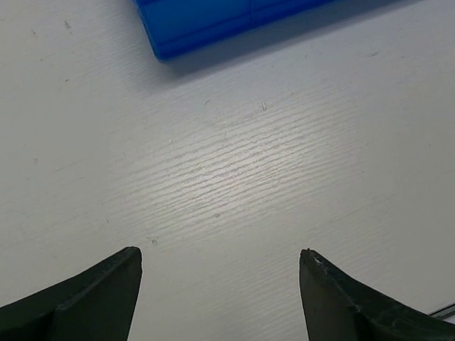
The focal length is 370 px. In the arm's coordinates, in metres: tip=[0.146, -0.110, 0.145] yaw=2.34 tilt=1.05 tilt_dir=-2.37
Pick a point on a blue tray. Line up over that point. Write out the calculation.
Blue tray: at (184, 20)
Where the gripper would land: (227, 266)
Gap right in the picture ~ -0.033 m
Gap up in the picture ~ 0.179 m
Picture right, in the arm's axes = (cos(yaw), sin(yaw)) = (cos(2.34), sin(2.34)) = (-0.696, 0.718)
Picture up, in the arm's axes = (-sin(yaw), cos(yaw)) = (-0.718, -0.696)
Move = gap right * picture right + gap up * picture up = -0.033 * (-0.696, 0.718) + 0.179 * (-0.718, -0.696) = (-0.106, -0.148) m
New position = tip + move = (0.146, -0.110) + (-0.106, -0.148) = (0.040, -0.258) m
Distance to move = sqrt((-0.106)**2 + (-0.148)**2) = 0.182 m
Lined up to begin with (within 0.02 m)? 0.182 >= 0.02, so no
